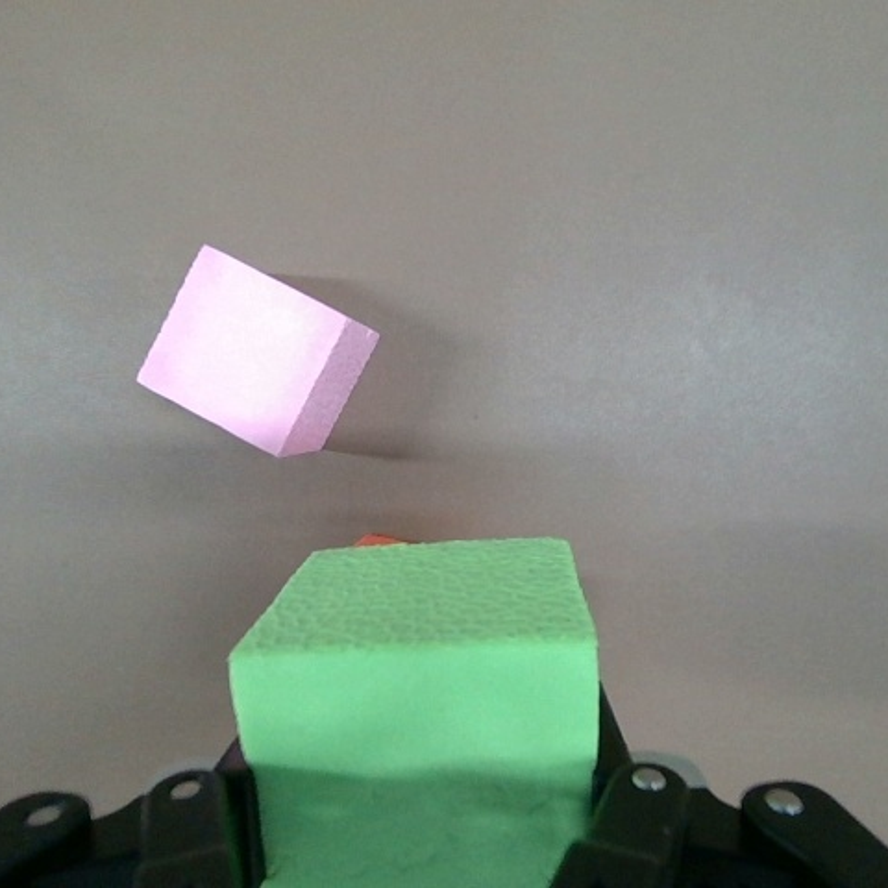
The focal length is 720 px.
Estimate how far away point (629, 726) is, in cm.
32.3
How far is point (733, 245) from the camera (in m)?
0.311
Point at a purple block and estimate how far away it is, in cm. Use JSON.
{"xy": [248, 352], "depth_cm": 26.5}
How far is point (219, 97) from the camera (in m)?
0.324
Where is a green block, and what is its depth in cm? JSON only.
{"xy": [417, 683], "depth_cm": 11.4}
